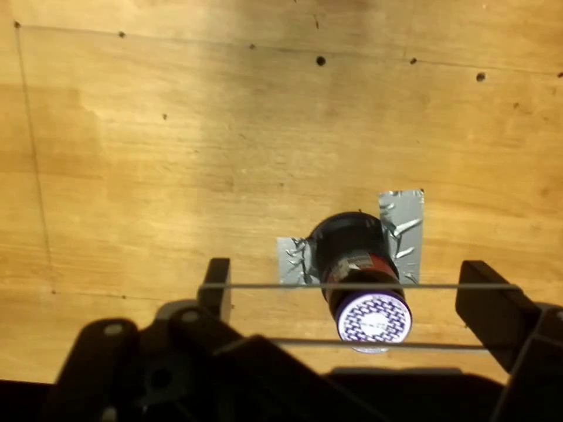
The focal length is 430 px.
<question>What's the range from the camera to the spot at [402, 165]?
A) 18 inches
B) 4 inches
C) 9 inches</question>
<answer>A)</answer>
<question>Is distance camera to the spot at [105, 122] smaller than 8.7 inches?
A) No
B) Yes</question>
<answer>A)</answer>
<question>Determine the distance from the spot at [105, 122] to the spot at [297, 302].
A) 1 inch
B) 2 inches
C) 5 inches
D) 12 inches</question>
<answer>D)</answer>
